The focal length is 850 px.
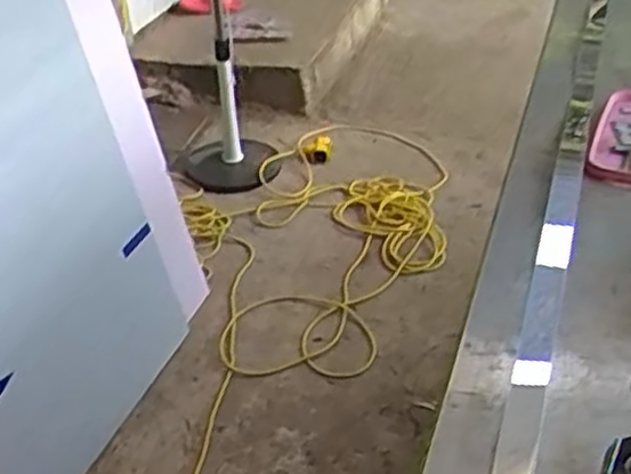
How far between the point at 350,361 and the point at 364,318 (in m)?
0.13

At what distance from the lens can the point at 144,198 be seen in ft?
5.43

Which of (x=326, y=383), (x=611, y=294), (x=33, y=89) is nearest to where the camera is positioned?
(x=611, y=294)

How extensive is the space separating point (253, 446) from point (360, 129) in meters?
1.27

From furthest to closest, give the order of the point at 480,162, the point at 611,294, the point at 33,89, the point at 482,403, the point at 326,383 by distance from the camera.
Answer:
the point at 480,162 > the point at 326,383 > the point at 33,89 > the point at 611,294 > the point at 482,403

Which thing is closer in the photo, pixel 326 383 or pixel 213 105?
pixel 326 383

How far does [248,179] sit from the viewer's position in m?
2.46

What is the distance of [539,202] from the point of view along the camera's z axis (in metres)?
0.80

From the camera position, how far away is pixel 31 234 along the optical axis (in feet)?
5.04

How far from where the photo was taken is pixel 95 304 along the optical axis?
1589 mm

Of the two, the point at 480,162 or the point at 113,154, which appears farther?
the point at 480,162

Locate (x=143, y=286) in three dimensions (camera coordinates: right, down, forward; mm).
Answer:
(-343, 98, 1671)

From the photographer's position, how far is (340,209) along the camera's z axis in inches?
91.87

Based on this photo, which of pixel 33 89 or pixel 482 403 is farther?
pixel 33 89

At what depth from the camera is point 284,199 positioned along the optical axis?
2.34 m

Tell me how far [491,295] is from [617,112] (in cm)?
36.4

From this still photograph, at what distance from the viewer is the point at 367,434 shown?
1.61 meters

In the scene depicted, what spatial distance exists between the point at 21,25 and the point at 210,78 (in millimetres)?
1067

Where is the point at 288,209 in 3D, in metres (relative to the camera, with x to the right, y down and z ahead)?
(-0.075, -0.073, 2.308)

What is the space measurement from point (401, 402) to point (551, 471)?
1.15 m

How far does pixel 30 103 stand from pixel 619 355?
120.0cm

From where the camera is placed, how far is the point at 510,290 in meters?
0.74

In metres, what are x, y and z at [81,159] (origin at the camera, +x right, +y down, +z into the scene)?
(-0.431, -0.142, 1.561)
